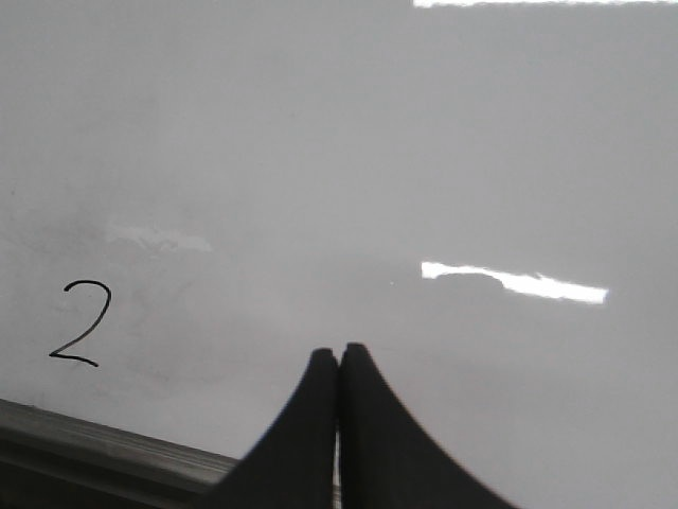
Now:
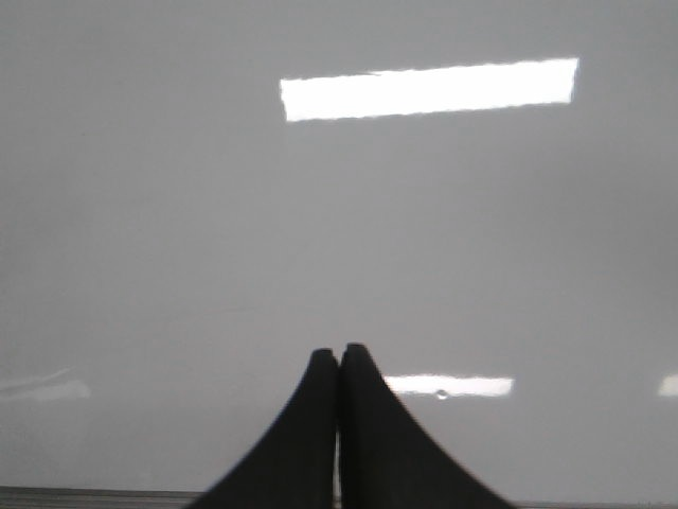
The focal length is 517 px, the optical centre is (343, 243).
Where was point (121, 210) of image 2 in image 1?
[287, 243]
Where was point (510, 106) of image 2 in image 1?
out of view
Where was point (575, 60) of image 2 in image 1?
out of view
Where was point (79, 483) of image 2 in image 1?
hidden
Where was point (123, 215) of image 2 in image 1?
[289, 249]
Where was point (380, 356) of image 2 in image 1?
[507, 416]
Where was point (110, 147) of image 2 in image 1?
[279, 182]
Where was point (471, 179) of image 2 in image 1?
[626, 263]
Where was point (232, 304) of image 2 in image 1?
[379, 345]
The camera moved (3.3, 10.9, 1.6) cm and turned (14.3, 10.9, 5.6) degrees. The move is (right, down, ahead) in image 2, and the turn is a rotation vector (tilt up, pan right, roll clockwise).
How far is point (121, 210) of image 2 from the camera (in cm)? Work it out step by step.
Match in image 1: (287, 243)
Lens distortion: small
With the camera's turn undone = (287, 243) rotated by (-14.3, -10.9, -5.6) degrees = (187, 389)
Disparity in y = 389 − 210 = 179 px
Pixels from centre = 389 − 243 = 146 px
Depth = (focal length × move down − pixels from centre × move ahead) / disparity = (517 × 10.9 − 146 × 1.6) / 179 = (5635.3 − 233.6) / 179 = 5401.7 / 179 = 30.2 cm
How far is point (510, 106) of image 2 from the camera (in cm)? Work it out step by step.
Match in image 1: out of view, so can't triangulate
Depth ≈ 30.0 cm
